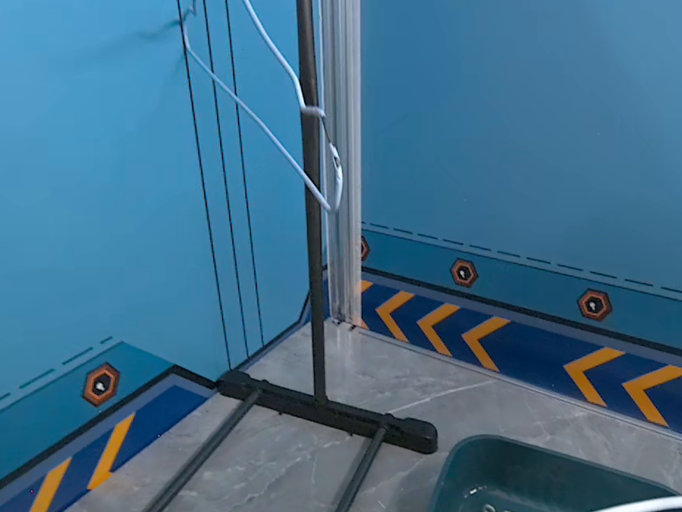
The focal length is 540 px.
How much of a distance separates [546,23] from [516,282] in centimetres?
33.2

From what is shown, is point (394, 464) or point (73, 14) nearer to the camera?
point (73, 14)

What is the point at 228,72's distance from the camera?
0.693m

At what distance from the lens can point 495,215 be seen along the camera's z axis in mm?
797

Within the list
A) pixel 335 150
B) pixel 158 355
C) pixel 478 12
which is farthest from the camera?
pixel 335 150

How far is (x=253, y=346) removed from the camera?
2.721 ft

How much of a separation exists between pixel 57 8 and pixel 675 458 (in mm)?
798

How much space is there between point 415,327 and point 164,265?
459 millimetres

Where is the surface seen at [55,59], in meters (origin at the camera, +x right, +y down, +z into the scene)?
(-0.253, -0.162, 0.515)

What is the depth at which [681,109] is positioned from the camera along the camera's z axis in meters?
0.624

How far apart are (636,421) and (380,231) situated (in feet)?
1.553

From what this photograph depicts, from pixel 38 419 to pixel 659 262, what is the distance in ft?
2.454

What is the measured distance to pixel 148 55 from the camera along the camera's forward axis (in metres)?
0.598

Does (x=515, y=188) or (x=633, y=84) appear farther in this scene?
(x=515, y=188)

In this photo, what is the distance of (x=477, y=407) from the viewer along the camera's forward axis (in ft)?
2.372

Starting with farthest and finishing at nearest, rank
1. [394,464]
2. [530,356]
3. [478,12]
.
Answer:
[530,356], [478,12], [394,464]

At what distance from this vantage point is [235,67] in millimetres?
702

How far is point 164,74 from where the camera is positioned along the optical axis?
2.022ft

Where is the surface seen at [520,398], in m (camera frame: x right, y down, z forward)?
(0.256, 0.191, 0.740)

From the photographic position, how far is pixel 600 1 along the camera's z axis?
0.639 metres

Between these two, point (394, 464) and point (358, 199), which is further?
point (358, 199)

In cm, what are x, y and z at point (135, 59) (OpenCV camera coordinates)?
(-20.8, -18.5, 58.4)

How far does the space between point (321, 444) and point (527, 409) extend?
28.7 centimetres
